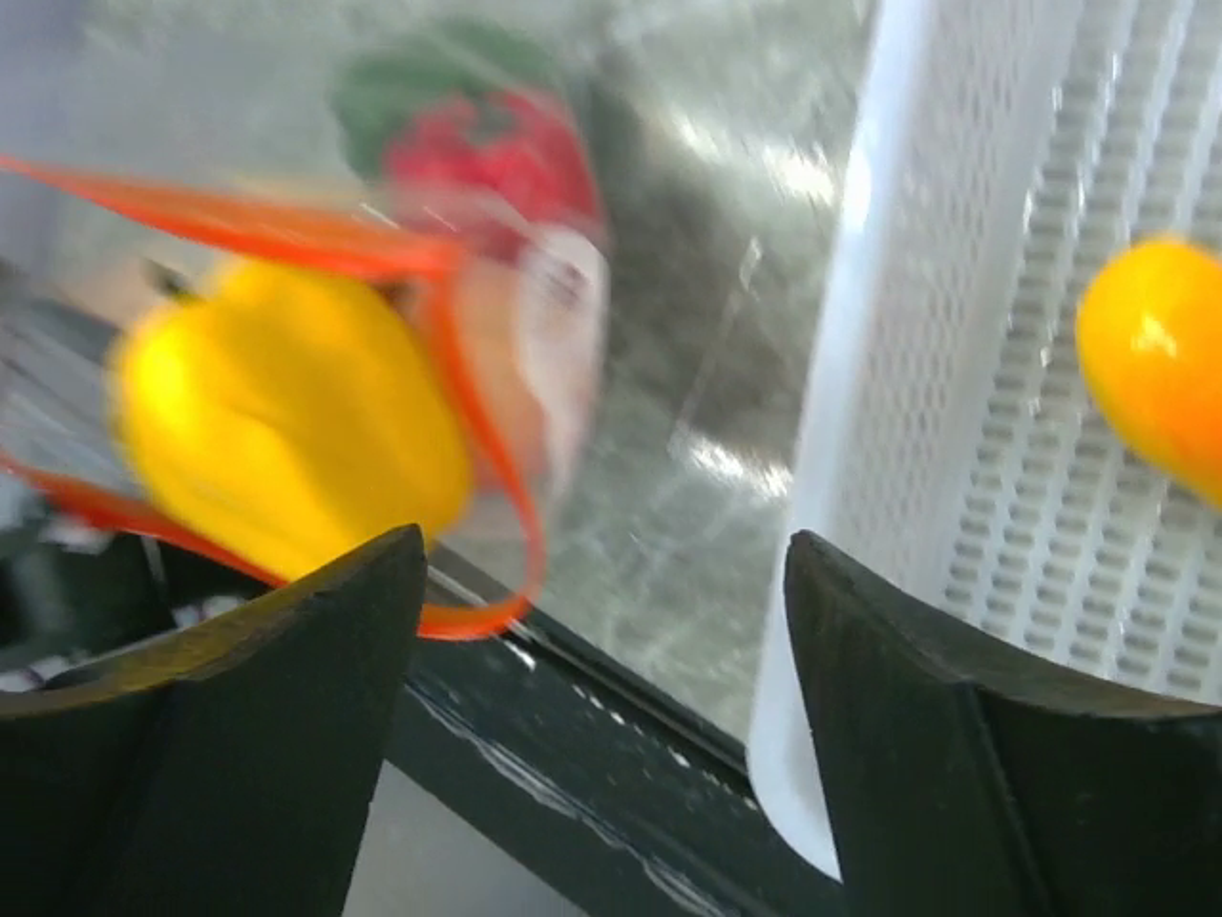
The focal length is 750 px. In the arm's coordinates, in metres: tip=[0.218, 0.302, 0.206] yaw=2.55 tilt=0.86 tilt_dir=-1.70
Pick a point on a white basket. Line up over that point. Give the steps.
White basket: pixel (1037, 134)
Going straight down, the gripper lands at: (825, 445)
Offset right in the image ≈ 0.074 m
Offset up in the image ≈ 0.117 m
Image right, in the arm's axes = (cos(yaw), sin(yaw)) = (cos(2.55), sin(2.55)) = (-0.830, 0.558)
Image up, in the arm's axes = (-sin(yaw), cos(yaw)) = (-0.558, -0.830)
Move = offset right × image right + offset up × image up = 0.074 × (-0.830, 0.558) + 0.117 × (-0.558, -0.830) = (-0.127, -0.056) m
Goal = tip + move = (0.218, 0.302) + (-0.127, -0.056) = (0.091, 0.246) m
Length of the move = √((-0.127)² + (-0.056)²) = 0.139 m
Lined up already (within 0.02 m)? 0.139 ≥ 0.02, so no
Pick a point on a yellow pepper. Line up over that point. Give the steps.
Yellow pepper: pixel (287, 421)
Going straight down, the gripper lands at: (825, 445)
Offset right in the image ≈ -0.087 m
Offset up in the image ≈ 0.021 m
Image right, in the arm's axes = (cos(yaw), sin(yaw)) = (cos(2.55), sin(2.55)) = (-0.830, 0.558)
Image up, in the arm's axes = (-sin(yaw), cos(yaw)) = (-0.558, -0.830)
Move = offset right × image right + offset up × image up = -0.087 × (-0.830, 0.558) + 0.021 × (-0.558, -0.830) = (0.060, -0.066) m
Goal = tip + move = (0.218, 0.302) + (0.060, -0.066) = (0.278, 0.236) m
Length of the move = √(0.060² + (-0.066)²) = 0.089 m
Lined up already (within 0.02 m)? 0.089 ≥ 0.02, so no
